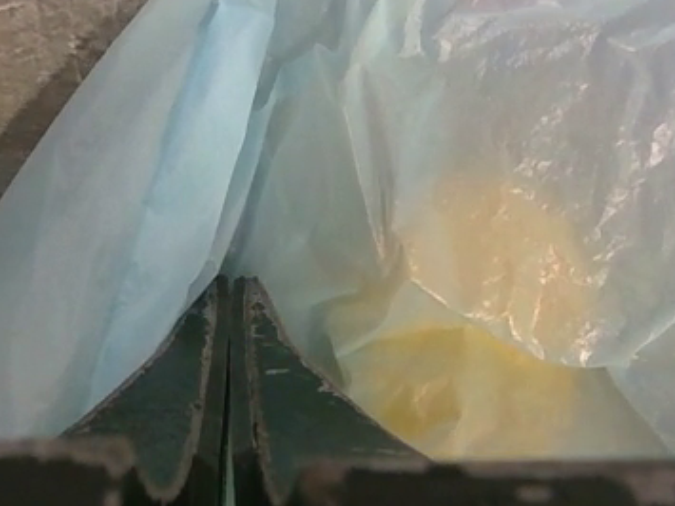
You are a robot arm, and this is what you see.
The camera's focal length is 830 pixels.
What's the distance to pixel [419, 18] from the camera position? No need to be exact.

about 15 cm

What's the distance to pixel [617, 23] from the camera position? No need to be exact.

about 17 cm

What's the distance to pixel [445, 31] from the camera position? No need to be exact.

about 15 cm

What's the distance to pixel [653, 301] from the camera position? No need to be exact.

about 20 cm

